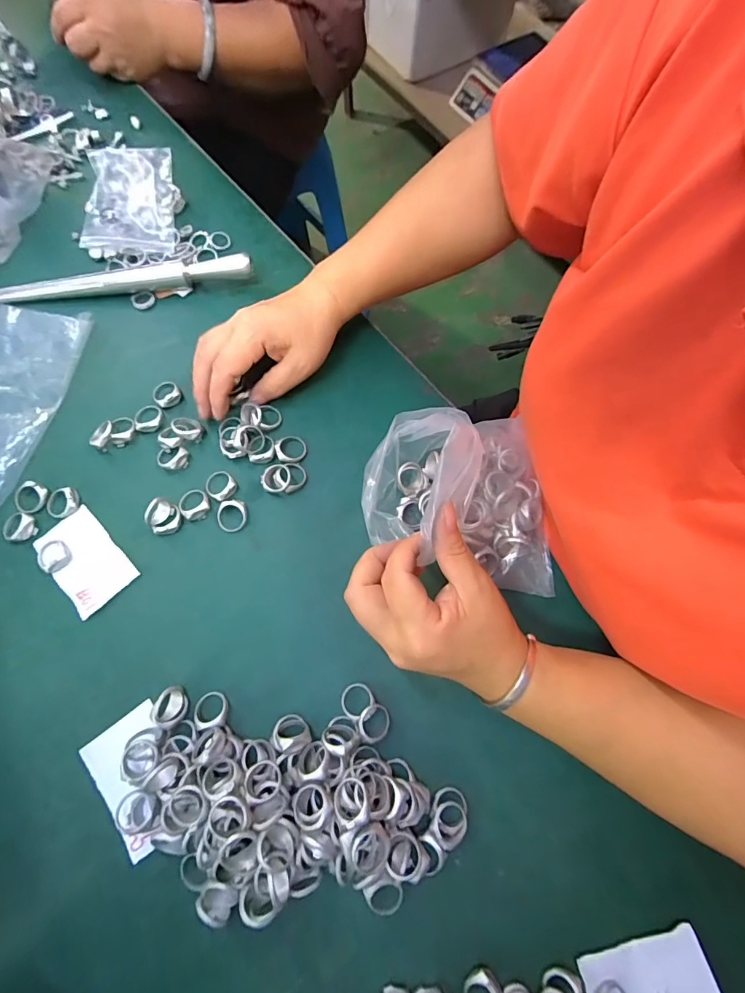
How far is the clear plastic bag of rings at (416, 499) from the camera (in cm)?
29.3
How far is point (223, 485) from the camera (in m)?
0.34
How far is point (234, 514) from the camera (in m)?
0.33
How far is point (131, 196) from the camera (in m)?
0.41
